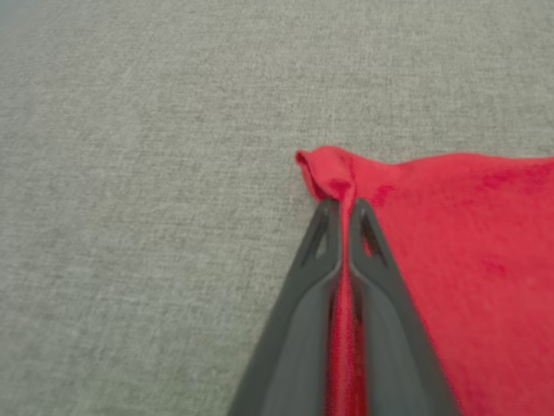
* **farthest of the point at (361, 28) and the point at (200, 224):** The point at (361, 28).
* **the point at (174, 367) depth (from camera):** 0.094 metres.
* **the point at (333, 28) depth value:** 0.160 metres.
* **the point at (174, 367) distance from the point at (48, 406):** 0.031 metres.
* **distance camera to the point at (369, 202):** 0.102 metres.
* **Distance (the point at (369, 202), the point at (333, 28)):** 0.097 metres.
